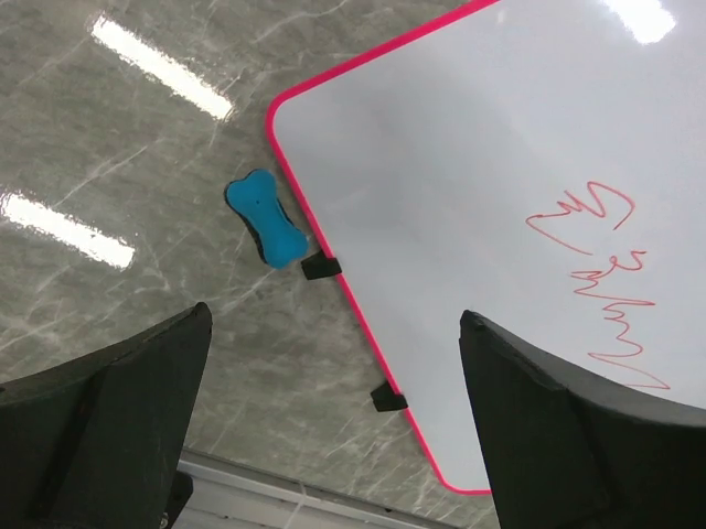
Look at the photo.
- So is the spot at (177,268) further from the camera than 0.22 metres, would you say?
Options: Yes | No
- Yes
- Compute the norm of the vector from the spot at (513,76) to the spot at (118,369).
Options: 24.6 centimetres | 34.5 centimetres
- 24.6 centimetres
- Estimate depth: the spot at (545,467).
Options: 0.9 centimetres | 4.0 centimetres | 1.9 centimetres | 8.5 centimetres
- 8.5 centimetres
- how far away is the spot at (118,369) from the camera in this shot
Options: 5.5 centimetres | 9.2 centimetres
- 9.2 centimetres
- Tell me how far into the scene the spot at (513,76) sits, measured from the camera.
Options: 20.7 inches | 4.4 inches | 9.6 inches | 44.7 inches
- 9.6 inches
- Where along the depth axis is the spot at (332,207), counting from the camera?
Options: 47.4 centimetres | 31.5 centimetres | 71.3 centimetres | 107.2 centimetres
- 31.5 centimetres
